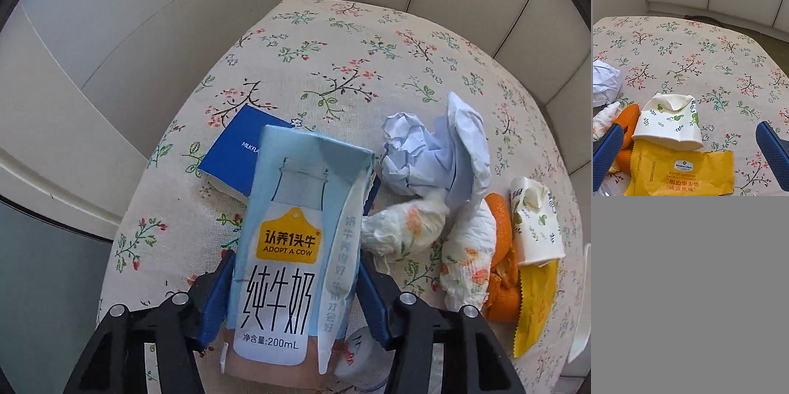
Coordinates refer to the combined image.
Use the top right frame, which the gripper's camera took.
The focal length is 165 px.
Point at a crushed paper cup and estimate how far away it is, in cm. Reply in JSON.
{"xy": [670, 119], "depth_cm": 21.0}
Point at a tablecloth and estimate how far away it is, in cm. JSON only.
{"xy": [693, 41], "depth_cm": 35.6}
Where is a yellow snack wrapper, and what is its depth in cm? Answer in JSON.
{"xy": [682, 175], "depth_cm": 16.9}
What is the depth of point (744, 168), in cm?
19.5
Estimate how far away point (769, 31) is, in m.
0.901
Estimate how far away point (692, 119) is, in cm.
20.2
